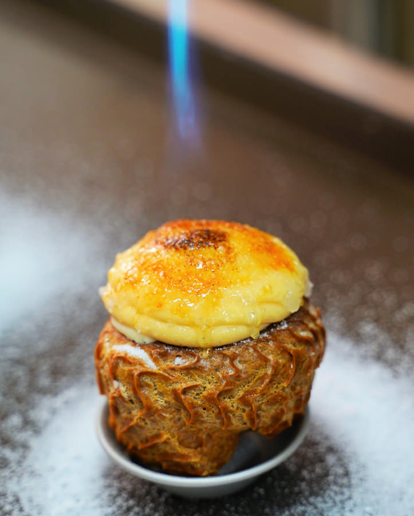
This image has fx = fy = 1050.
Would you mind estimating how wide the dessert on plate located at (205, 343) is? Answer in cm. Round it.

roughly 7cm

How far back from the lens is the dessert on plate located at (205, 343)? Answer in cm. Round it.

roughly 33cm

